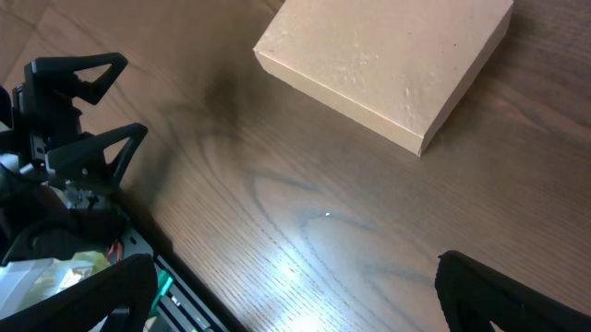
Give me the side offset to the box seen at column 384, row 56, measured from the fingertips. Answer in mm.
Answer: right by 81mm
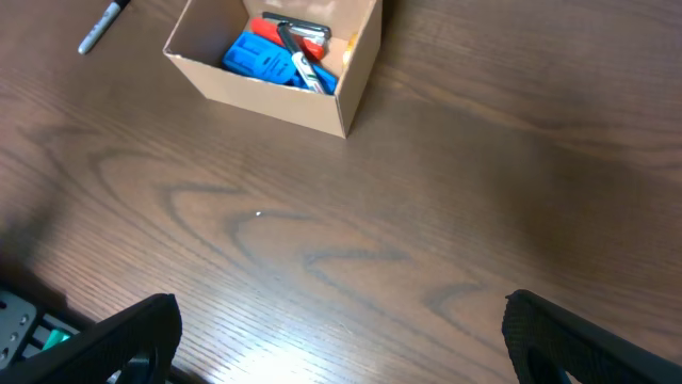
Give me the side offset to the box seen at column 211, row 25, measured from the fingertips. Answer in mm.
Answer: left by 152mm
